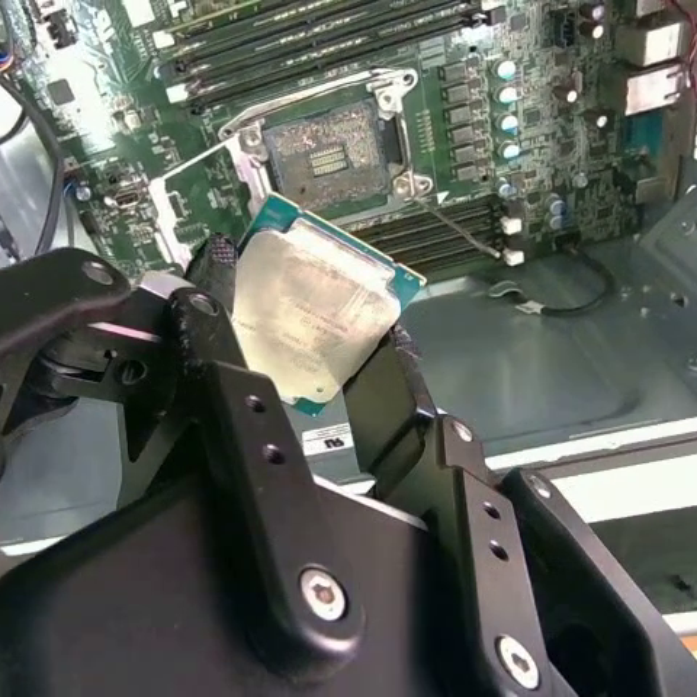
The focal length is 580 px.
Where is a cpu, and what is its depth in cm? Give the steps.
Location: (310, 312)
Endpoints: (237, 271), (373, 349)
Size in the image = sqrt((373 - 237)^2 + (349 - 271)^2) = 157 px
True size: about 4.1 cm
Depth = focal length * true size / size in the image = 580 * 4.1 / 157 = 15.1 cm
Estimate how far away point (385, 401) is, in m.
0.138
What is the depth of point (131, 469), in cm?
10.2
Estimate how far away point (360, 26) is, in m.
0.268
